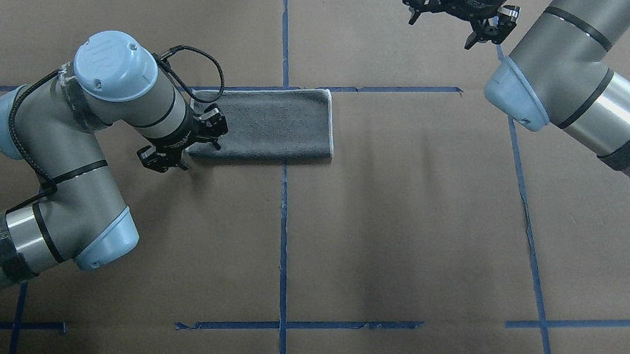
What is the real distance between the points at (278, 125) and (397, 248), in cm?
28.4
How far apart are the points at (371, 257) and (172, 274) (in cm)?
31.5
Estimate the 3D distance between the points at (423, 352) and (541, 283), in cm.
22.0
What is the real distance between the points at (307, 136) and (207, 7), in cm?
33.2
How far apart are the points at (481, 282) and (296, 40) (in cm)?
52.7
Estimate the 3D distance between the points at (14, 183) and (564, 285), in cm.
90.4
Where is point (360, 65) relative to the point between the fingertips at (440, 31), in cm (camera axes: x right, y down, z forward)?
-10.0, 2.5, 16.1
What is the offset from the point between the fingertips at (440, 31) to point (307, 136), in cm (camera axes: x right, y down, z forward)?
-19.9, 15.8, 9.9
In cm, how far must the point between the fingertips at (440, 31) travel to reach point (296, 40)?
28.3
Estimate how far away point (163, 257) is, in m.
0.790
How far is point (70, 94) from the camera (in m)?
0.542
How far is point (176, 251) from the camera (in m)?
0.795
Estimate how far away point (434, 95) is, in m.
0.898
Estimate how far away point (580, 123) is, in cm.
49.8
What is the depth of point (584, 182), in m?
0.842
